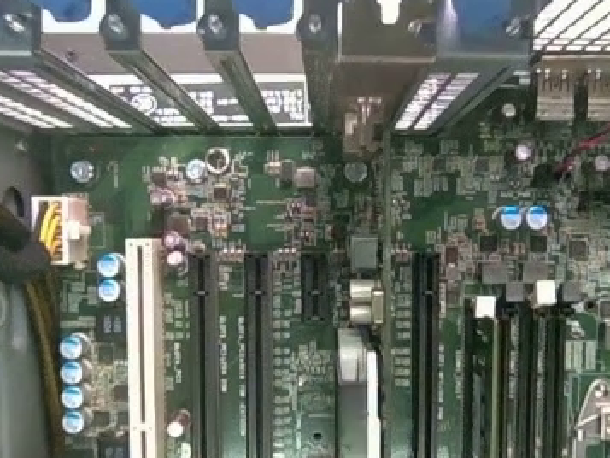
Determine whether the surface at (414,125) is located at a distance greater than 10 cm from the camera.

yes

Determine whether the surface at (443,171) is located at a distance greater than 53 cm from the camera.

no

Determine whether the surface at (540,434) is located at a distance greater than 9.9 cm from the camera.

yes

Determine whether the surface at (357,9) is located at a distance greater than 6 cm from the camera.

yes

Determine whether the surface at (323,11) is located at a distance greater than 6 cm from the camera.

yes

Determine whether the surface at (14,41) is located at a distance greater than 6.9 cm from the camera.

yes

